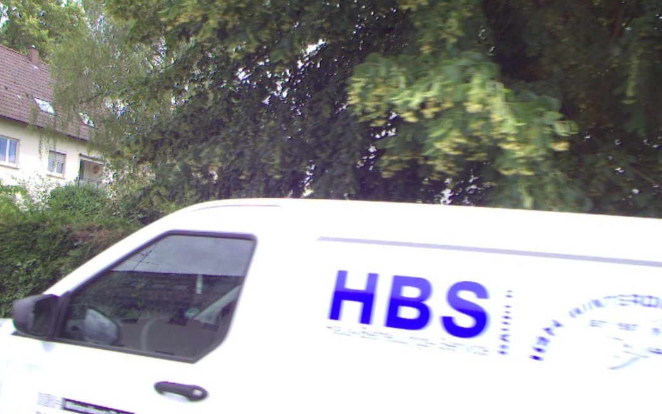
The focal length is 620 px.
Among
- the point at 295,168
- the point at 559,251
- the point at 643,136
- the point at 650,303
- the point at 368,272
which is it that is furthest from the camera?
the point at 295,168

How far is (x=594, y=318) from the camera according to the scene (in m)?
1.84

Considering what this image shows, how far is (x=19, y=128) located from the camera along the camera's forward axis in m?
31.2

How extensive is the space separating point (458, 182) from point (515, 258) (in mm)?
1696

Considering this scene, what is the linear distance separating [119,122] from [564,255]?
26251 millimetres

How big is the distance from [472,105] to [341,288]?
40.9 inches

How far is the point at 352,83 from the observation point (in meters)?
3.08

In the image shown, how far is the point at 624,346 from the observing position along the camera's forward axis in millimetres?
1773

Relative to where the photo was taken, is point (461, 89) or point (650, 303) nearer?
point (650, 303)

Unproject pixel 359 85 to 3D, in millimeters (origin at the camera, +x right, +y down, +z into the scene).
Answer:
(132, -552, 3062)

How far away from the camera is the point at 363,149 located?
160 inches

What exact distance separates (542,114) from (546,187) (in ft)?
1.40

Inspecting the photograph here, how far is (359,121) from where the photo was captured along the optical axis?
4.18m

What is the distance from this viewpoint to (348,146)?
425 cm

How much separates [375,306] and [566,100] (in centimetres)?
139

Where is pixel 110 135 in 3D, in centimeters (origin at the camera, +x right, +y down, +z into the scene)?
(-973, -302, 2704)

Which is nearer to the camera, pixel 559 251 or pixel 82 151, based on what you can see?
pixel 559 251

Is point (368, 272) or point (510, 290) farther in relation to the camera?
point (368, 272)

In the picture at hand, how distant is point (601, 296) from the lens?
186 centimetres

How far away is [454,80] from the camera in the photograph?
270cm

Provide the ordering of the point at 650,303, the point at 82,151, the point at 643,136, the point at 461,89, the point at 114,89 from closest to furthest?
the point at 650,303
the point at 461,89
the point at 643,136
the point at 114,89
the point at 82,151

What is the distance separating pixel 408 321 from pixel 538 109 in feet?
4.39

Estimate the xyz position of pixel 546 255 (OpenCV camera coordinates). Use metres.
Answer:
(0.66, 0.15, 1.96)
